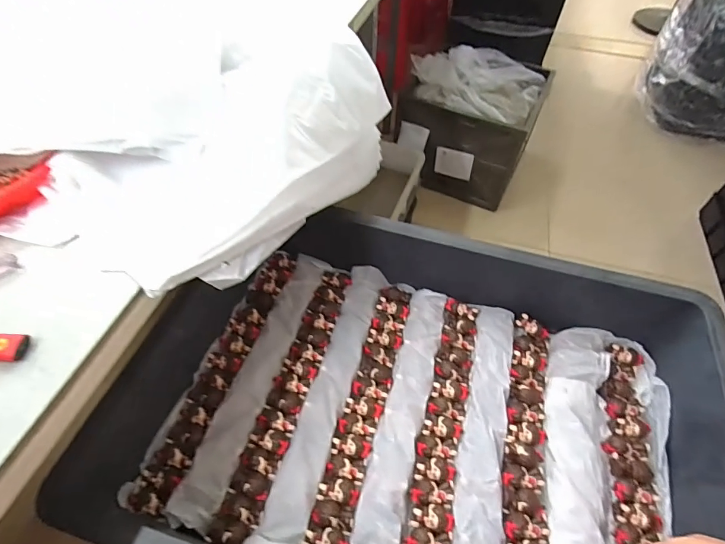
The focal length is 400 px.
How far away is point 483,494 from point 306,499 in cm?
18.3

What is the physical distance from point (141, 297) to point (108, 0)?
2.068 ft

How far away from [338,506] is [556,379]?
29.5cm

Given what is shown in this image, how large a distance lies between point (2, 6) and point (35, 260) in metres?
0.58

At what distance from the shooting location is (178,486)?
0.41 meters

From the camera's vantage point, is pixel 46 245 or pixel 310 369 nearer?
pixel 46 245

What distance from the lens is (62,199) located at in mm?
336

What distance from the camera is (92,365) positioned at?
279 millimetres

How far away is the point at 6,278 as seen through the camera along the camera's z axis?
0.31 metres

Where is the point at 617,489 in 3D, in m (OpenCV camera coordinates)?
(0.276, 0.236, 0.434)

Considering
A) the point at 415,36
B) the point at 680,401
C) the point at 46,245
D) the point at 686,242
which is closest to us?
the point at 46,245

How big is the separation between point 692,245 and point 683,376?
51.88 inches

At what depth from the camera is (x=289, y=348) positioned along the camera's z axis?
0.51 meters

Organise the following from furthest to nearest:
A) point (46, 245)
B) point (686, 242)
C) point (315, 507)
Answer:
point (686, 242)
point (315, 507)
point (46, 245)

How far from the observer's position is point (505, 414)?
46.8 cm

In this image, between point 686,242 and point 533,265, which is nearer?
point 533,265

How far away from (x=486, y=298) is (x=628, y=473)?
0.814ft

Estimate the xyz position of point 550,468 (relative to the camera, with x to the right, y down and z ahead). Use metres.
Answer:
(0.207, 0.216, 0.441)

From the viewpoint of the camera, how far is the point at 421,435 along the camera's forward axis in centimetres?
45.8

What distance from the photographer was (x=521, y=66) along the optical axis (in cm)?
139.1

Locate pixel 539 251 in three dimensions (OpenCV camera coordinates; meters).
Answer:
(0.605, -0.070, 1.372)

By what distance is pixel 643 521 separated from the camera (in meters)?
0.41

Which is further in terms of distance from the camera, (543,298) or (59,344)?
(543,298)
